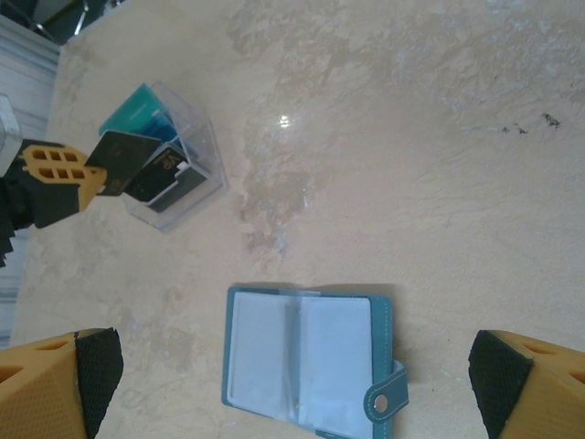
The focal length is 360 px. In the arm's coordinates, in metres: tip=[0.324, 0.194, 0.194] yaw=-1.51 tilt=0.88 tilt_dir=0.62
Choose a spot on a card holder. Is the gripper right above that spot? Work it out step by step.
Card holder: pixel (309, 365)
Spot straight below the gripper: (440, 324)
Error right in the image ≈ -0.097 m
Error up in the image ≈ -0.033 m
Image right, in the arm's axes = (cos(yaw), sin(yaw)) = (cos(-1.51), sin(-1.51)) = (0.061, -0.998)
Image up, in the arm's axes = (-sin(yaw), cos(yaw)) = (0.998, 0.061)
Move = error right × image right + error up × image up = -0.097 × (0.061, -0.998) + (-0.033) × (0.998, 0.061) = (-0.039, 0.095) m
Goal = tip + move = (0.324, 0.194) + (-0.039, 0.095) = (0.285, 0.289) m
Length of the move = √((-0.039)² + 0.095²) = 0.103 m
Lined up (within 0.02 m)? 0.103 ≥ 0.02, so no
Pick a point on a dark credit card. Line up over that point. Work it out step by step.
Dark credit card: pixel (122, 153)
Spot straight below the gripper: (440, 324)
Error right in the image ≈ -0.232 m
Error up in the image ≈ 0.141 m
Image right, in the arm's axes = (cos(yaw), sin(yaw)) = (cos(-1.51), sin(-1.51)) = (0.061, -0.998)
Image up, in the arm's axes = (-sin(yaw), cos(yaw)) = (0.998, 0.061)
Move = error right × image right + error up × image up = -0.232 × (0.061, -0.998) + 0.141 × (0.998, 0.061) = (0.127, 0.240) m
Goal = tip + move = (0.324, 0.194) + (0.127, 0.240) = (0.451, 0.434) m
Length of the move = √(0.127² + 0.240²) = 0.272 m
Lined up before the move (within 0.02 m)? 0.272 ≥ 0.02, so no
